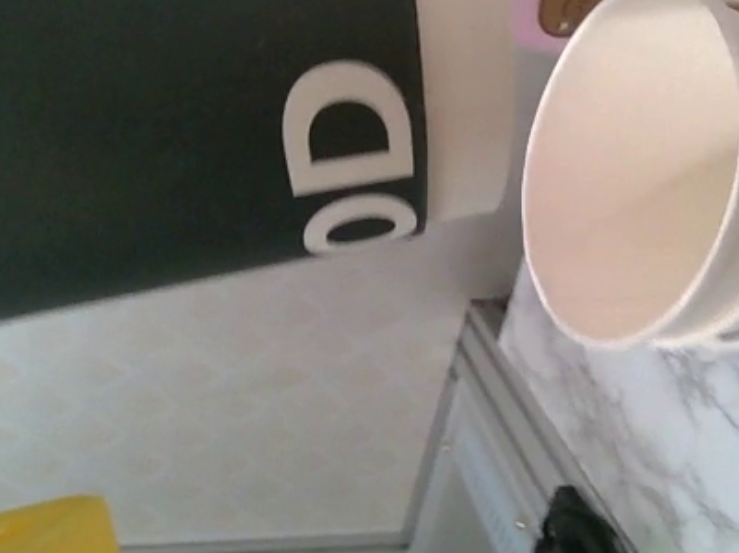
deeper of the point at (489, 290) and the point at (692, 548): the point at (489, 290)
deeper of the point at (299, 389) and the point at (485, 6): the point at (299, 389)
deeper of the point at (730, 364) and the point at (129, 463): the point at (129, 463)
the point at (78, 279) depth estimate: 10.9 cm
distance from the point at (489, 290) to the point at (730, 364): 31.5 cm
